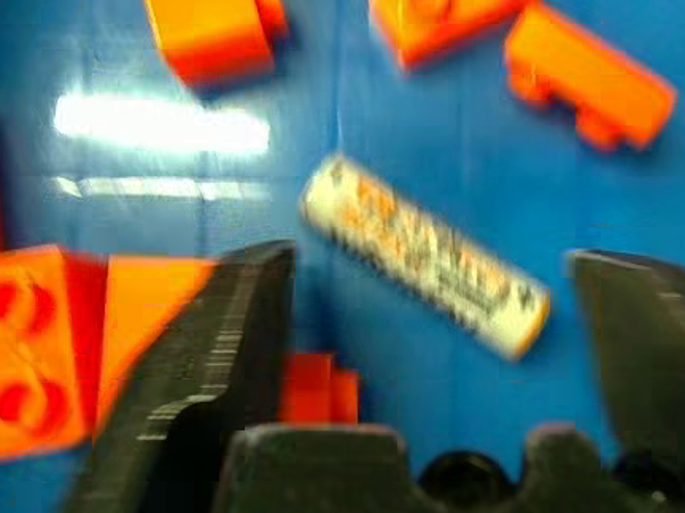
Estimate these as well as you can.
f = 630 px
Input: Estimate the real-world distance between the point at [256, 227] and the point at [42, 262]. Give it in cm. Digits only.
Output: 3.9
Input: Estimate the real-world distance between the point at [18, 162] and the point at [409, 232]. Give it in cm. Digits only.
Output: 7.9
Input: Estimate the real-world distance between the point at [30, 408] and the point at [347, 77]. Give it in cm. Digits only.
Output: 8.4
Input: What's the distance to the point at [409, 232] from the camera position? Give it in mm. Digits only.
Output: 114
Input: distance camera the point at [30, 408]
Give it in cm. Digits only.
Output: 10.2
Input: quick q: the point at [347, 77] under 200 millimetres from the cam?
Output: Yes
